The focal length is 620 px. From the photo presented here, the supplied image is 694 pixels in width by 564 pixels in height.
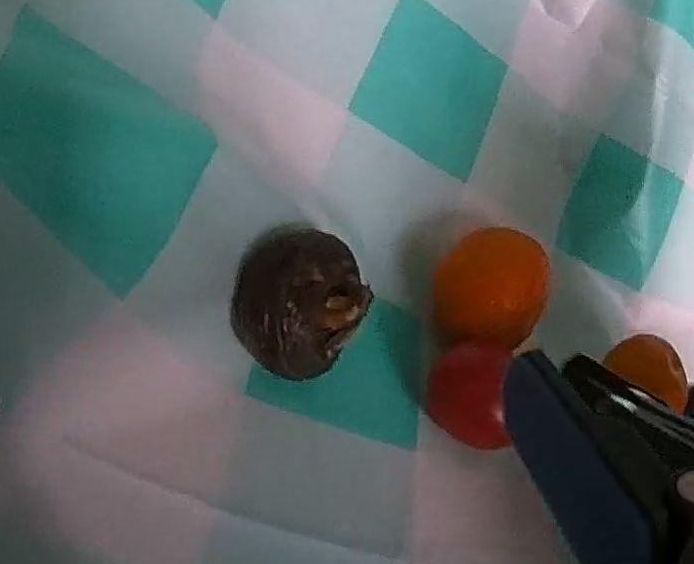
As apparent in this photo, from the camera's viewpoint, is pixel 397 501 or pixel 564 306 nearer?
pixel 397 501

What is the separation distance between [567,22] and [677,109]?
2.59 inches

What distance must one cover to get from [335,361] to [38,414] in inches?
3.17

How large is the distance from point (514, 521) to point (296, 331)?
0.094 meters

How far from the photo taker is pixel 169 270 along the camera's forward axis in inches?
5.27

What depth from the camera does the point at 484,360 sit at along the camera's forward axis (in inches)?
7.06

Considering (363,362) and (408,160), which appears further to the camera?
(408,160)

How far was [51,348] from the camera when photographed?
11.2 cm

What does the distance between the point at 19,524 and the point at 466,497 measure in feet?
0.405

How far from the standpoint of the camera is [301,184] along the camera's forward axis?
199 millimetres

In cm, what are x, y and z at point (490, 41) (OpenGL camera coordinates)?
(6.1, 9.5, -23.2)

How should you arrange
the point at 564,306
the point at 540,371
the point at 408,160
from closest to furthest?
the point at 540,371, the point at 408,160, the point at 564,306

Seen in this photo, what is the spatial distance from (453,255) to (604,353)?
105 mm

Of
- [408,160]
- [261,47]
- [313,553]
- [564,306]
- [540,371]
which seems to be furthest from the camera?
[564,306]

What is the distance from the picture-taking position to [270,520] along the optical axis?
145 millimetres

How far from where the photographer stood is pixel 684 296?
0.919ft

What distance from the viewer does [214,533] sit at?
135 millimetres

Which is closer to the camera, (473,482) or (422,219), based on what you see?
(473,482)

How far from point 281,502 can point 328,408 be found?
34 mm

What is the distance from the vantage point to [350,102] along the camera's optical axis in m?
0.211

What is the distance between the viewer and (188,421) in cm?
14.9

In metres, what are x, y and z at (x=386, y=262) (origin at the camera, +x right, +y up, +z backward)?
(0.014, 0.007, -0.217)

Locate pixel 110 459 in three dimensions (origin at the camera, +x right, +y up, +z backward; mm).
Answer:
(-53, -42, -131)
